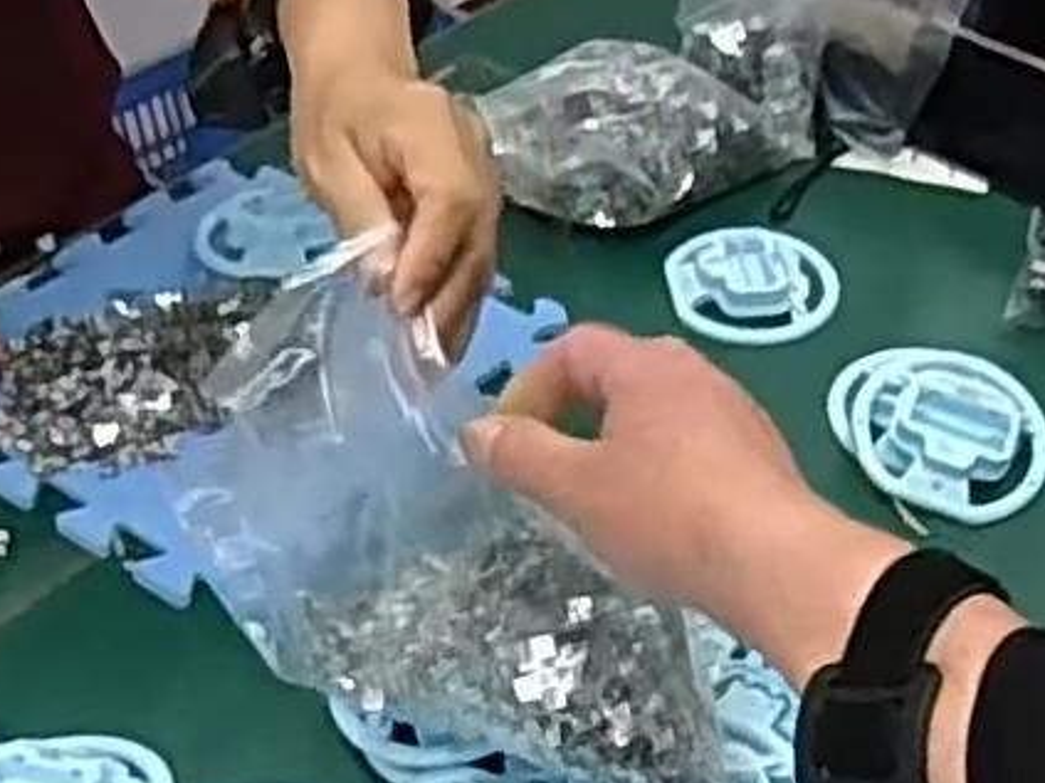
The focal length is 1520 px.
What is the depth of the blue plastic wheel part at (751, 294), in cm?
89.3
